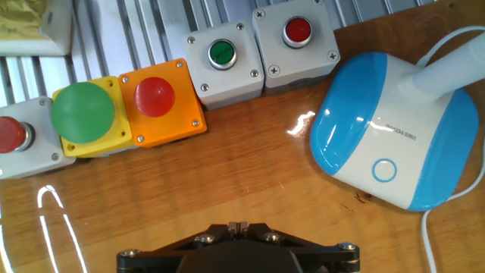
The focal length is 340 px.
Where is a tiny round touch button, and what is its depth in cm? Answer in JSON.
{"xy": [384, 170], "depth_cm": 37.5}
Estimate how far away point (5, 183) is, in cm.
40.6
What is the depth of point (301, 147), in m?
0.41
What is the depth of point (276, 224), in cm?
40.0
